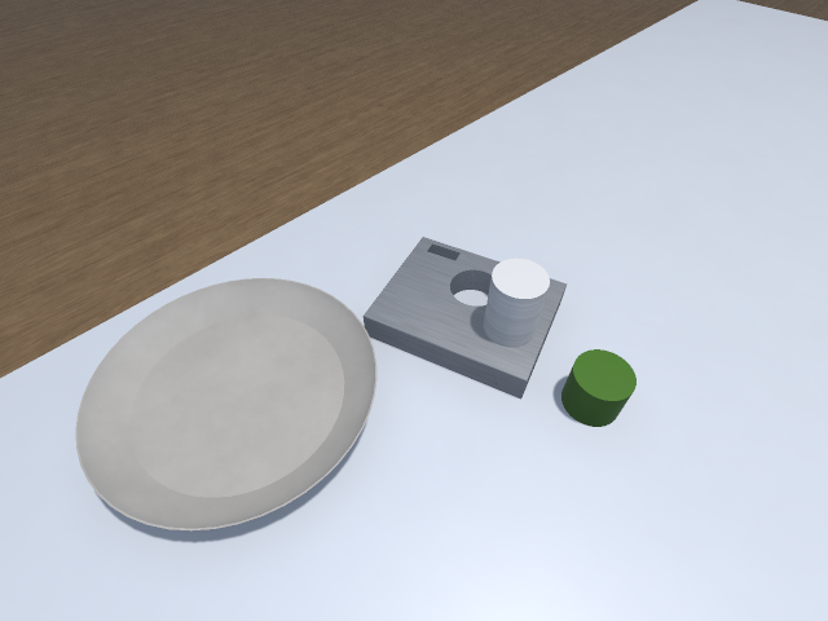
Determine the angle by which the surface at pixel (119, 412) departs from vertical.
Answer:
57°.
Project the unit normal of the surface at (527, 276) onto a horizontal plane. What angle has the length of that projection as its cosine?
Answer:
90°.
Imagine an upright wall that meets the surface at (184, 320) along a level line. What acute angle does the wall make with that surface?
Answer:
56°.
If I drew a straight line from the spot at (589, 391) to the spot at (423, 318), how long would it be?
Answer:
146 mm.
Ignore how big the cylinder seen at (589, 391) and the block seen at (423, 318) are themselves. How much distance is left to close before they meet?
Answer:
28 mm.
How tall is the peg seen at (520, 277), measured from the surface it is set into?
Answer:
59 mm.
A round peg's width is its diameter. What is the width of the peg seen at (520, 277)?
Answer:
44 mm.
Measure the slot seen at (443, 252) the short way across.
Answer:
13 mm.
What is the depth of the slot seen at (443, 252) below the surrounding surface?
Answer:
12 mm.
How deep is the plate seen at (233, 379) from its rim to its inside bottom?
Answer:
20 mm.
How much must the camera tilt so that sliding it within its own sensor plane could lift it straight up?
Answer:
49°.
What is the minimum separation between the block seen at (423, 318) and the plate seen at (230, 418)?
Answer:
5 mm.
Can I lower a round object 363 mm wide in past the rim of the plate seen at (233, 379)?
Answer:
No.
